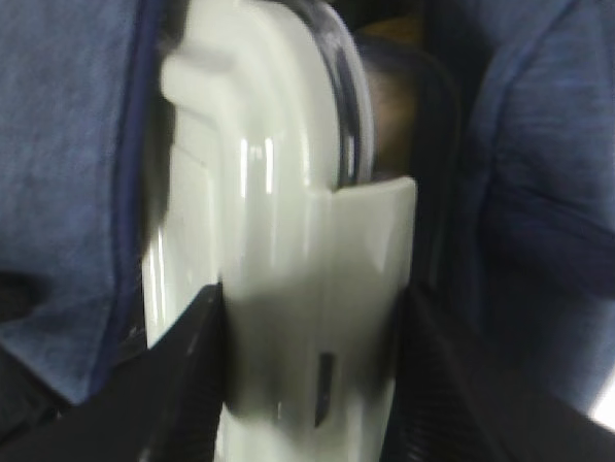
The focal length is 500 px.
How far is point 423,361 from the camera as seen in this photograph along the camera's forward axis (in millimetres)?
90

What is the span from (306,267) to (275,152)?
2.0 cm

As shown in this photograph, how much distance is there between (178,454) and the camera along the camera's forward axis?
71 millimetres

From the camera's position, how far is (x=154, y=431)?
0.066 m

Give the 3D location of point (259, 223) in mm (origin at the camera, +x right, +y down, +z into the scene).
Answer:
(-8, -1, 89)

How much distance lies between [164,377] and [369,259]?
0.127 ft

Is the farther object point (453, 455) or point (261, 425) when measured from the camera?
point (261, 425)

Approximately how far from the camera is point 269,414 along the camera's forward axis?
0.100 m

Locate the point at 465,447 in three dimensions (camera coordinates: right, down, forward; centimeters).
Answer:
(2.1, 2.9, 6.9)

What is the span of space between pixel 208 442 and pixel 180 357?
0.019m

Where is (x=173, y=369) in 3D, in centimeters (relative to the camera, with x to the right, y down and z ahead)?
(-2.1, 2.2, 8.1)

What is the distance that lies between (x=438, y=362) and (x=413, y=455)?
0.026 meters

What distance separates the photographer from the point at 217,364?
0.325 feet

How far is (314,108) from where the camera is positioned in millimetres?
84

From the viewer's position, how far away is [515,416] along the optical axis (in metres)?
0.069

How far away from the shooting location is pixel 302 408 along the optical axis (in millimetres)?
96

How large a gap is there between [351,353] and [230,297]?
0.090 feet

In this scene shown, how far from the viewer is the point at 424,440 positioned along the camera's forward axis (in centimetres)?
9.1

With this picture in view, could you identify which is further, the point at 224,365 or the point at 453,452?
the point at 224,365

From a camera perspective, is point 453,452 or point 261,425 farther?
point 261,425
